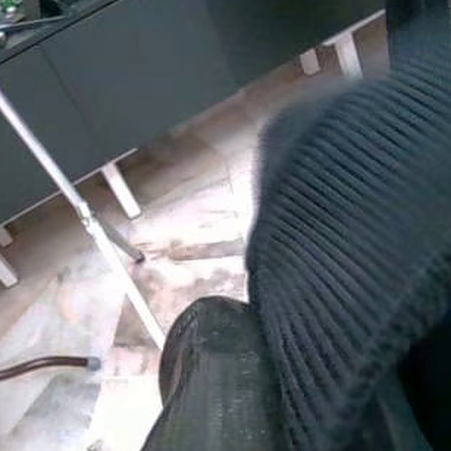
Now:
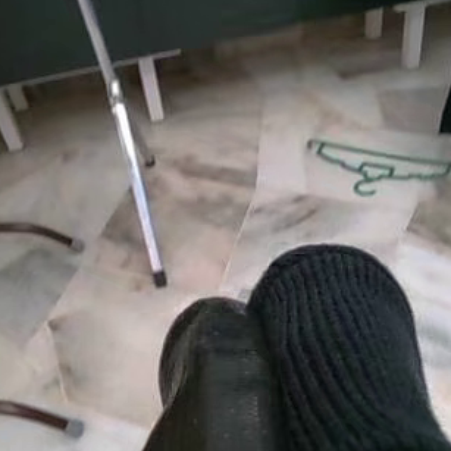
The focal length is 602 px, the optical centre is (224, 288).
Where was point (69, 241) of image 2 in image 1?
[85, 361]
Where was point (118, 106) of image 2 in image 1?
[91, 224]
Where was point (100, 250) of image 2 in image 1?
[117, 361]
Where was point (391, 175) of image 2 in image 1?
hidden
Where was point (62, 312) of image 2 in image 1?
[97, 434]
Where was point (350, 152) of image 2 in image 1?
hidden
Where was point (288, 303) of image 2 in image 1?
on the gripper
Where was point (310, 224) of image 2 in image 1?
hidden
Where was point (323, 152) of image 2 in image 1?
hidden
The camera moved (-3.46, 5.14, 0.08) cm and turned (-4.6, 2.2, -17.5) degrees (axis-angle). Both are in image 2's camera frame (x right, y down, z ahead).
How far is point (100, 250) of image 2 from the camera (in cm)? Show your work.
Match in image 1: (117, 361)
Lens distortion: small
Corrected for the turn = (117, 361) rotated by (4.6, -2.2, 17.5) degrees = (84, 274)
Disparity in y = 274 - 250 = 24 px
Pixels from centre = 274 - 288 = -14 px
Depth = (focal length * move down - pixels from centre * move ahead) / disparity = (602 * 5.14 - (-14) * 0.08) / 24 = (3094.28 - (-1.12)) / 24 = 3095.4 / 24 = 129.0 cm
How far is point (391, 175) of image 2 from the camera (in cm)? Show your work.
Match in image 1: hidden, so can't triangulate
Depth by eye ~ 132.2 cm
